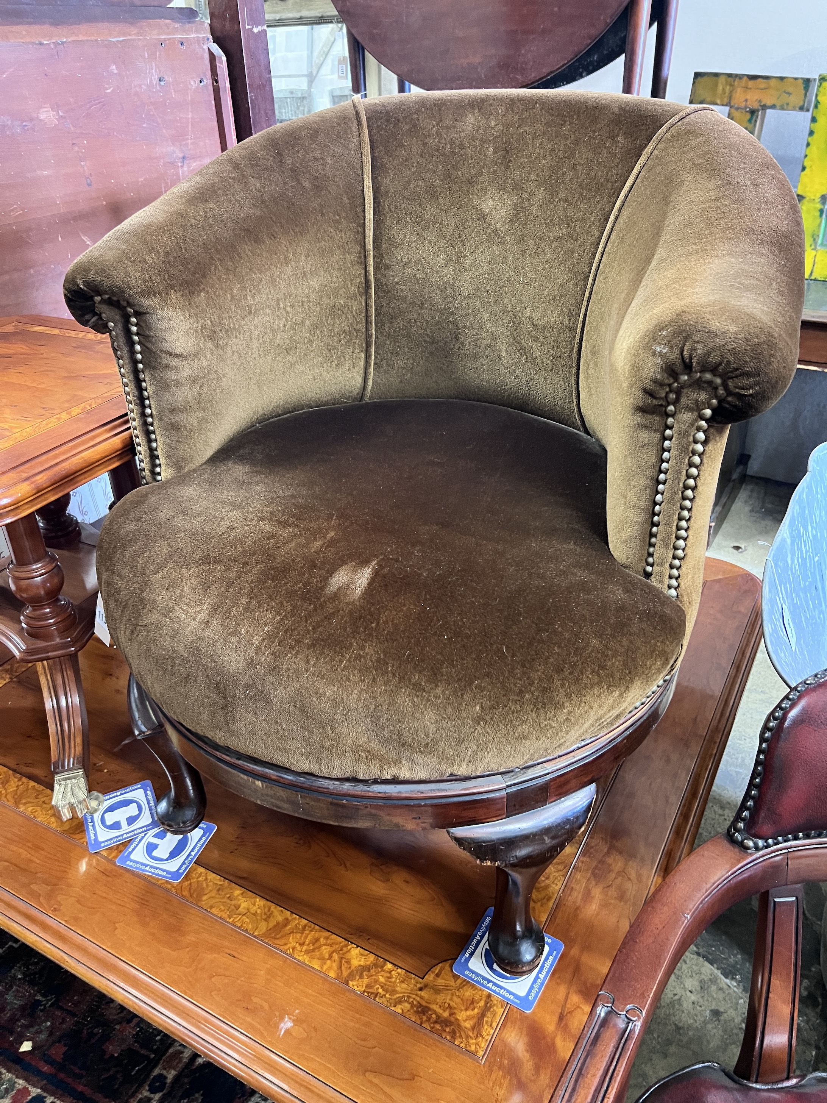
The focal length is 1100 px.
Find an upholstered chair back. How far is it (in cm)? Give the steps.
Position in the image: (474, 289)
Endpoints: (72, 272), (799, 300)
Size in pixels = sqrt((799 - 72)^2 + (300 - 272)^2) = 728 px
Actual size ≈ 80.4 cm
Distance from the camera = focal length * actual size / size in pixels = 1100 * 80.4 / 728 = 121.5 cm
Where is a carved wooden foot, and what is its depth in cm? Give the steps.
Position in the image: (523, 871)
Endpoints: (498, 964), (543, 808)
Size in pixels = sqrt((543 - 498)^2 + (964 - 808)^2) = 162 px
Actual size ≈ 14.6 cm
Distance from the camera = focal length * actual size / size in pixels = 1100 * 14.6 / 162 = 99.1 cm
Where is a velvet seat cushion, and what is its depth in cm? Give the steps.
Position in the image: (385, 594)
Endpoints: (103, 580), (681, 611)
Size in pixels = sqrt((681 - 103)^2 + (611 - 580)^2) = 579 px
Actual size ≈ 50.6 cm
Distance from the camera = focal length * actual size / size in pixels = 1100 * 50.6 / 579 = 96.1 cm
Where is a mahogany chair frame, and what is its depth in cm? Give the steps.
Position in the image: (454, 806)
Endpoints: (137, 736), (582, 824)
Size in pixels = sqrt((582 - 137)^2 + (824 - 736)^2) = 454 px
Actual size ≈ 40.1 cm
Distance from the camera = focal length * actual size / size in pixels = 1100 * 40.1 / 454 = 97.2 cm
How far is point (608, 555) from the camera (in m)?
1.012
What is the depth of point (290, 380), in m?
1.300
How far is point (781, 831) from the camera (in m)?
0.812
